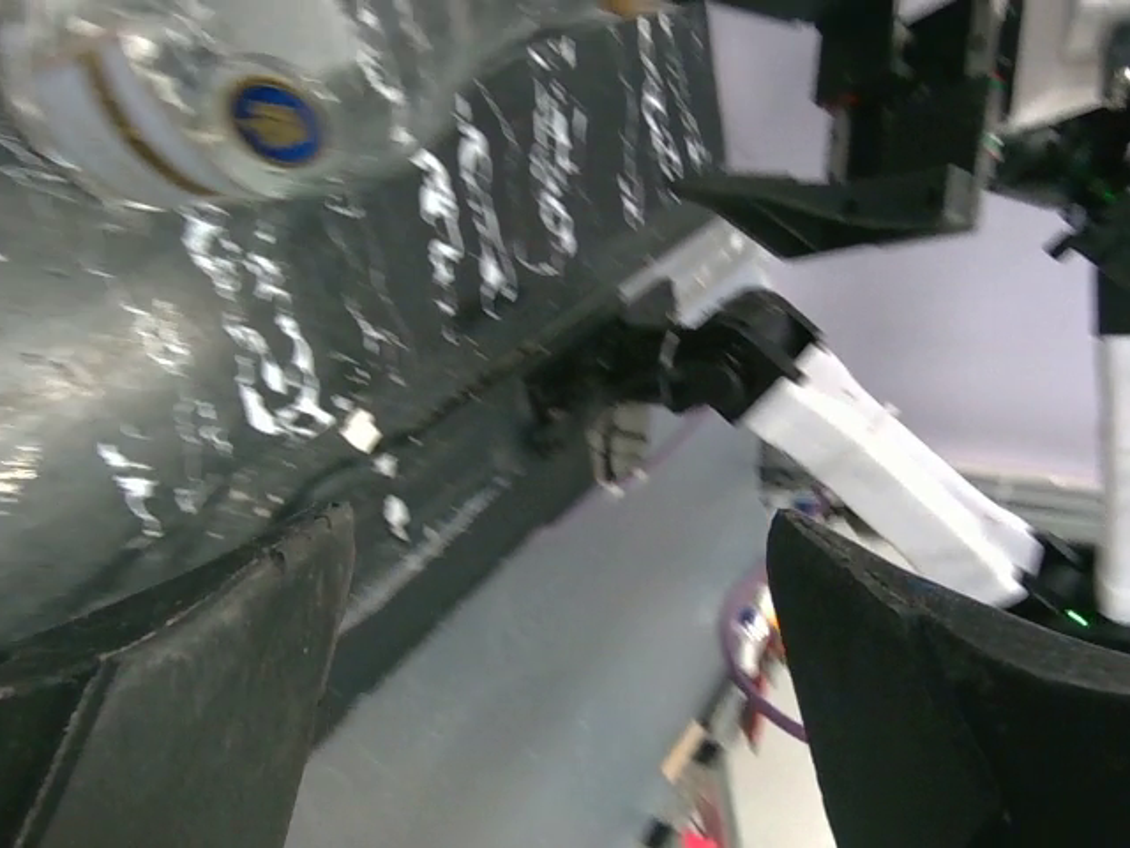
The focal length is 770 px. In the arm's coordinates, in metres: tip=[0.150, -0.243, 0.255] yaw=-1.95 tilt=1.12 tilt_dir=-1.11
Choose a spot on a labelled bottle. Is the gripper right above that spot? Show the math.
Labelled bottle: pixel (195, 101)
Where the gripper would land: (51, 422)
Gap right in the image ≈ 0.000 m
Gap up in the image ≈ 0.098 m
Image right, in the arm's axes = (cos(yaw), sin(yaw)) = (cos(-1.95), sin(-1.95)) = (-0.370, -0.929)
Image up, in the arm's axes = (-sin(yaw), cos(yaw)) = (0.929, -0.370)
Move = gap right · image right + gap up · image up = 0.000 · (-0.370, -0.929) + 0.098 · (0.929, -0.370) = (0.091, -0.036) m
Goal = tip + move = (0.150, -0.243) + (0.091, -0.036) = (0.241, -0.279) m
Length of the move = √(0.091² + (-0.036)²) = 0.098 m
Lined up (within 0.02 m)? 0.098 ≥ 0.02, so no
